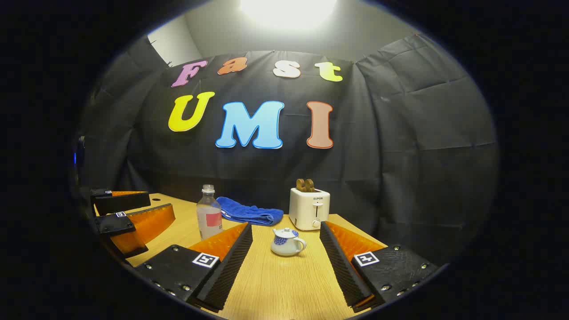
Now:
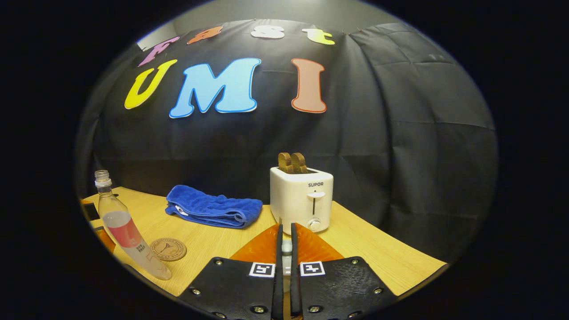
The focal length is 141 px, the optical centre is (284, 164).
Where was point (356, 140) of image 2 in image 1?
[355, 168]
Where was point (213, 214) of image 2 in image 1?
[250, 216]
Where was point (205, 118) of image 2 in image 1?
[244, 150]
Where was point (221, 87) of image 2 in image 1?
[255, 127]
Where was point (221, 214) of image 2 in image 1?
[256, 216]
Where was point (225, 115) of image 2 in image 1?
[260, 149]
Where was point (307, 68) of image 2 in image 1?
[319, 110]
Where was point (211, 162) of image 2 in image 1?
[248, 182]
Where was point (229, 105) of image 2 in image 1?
[263, 142]
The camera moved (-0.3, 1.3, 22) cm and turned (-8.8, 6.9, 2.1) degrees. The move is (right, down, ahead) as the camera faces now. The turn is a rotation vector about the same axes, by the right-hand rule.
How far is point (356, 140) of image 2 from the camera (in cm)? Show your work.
Match in image 1: (355, 168)
Lens distortion: too large to triangulate
Depth by eye ≈ 55.0 cm
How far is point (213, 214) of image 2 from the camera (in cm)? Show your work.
Match in image 1: (250, 216)
Lens distortion: too large to triangulate
Depth by eye ≈ 34.6 cm
